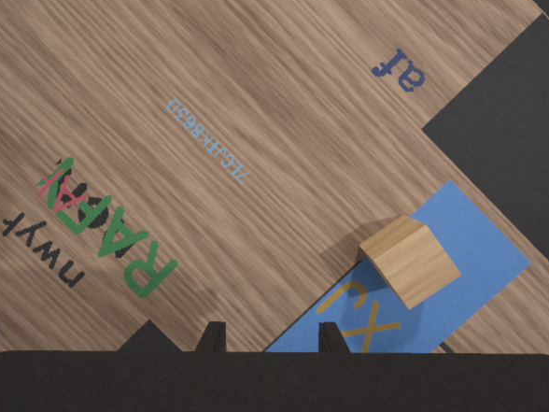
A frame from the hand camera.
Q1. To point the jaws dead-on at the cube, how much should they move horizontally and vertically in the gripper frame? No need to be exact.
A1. Right 0.06 m / up 0.02 m

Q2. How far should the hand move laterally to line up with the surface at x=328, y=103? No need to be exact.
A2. Right 0.03 m

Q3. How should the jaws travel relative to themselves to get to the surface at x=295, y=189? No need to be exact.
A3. Right 0.01 m / up 0.04 m / forward 0.07 m

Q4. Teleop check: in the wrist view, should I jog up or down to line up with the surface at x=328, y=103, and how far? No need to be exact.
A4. Up 0.09 m

